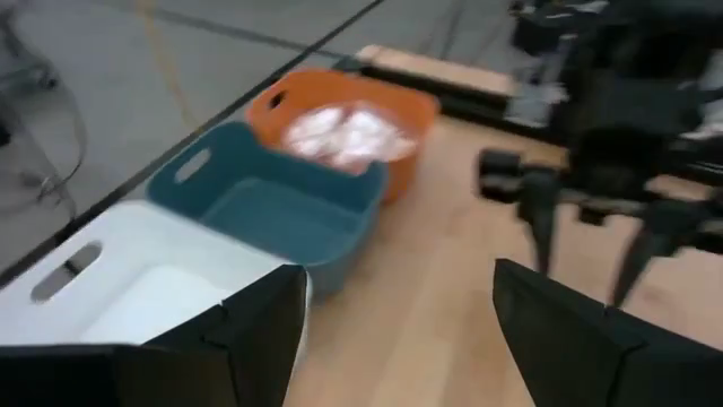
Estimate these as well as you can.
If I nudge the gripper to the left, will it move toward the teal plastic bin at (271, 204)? Yes
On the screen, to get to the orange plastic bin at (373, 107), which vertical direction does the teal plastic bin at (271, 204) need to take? Up
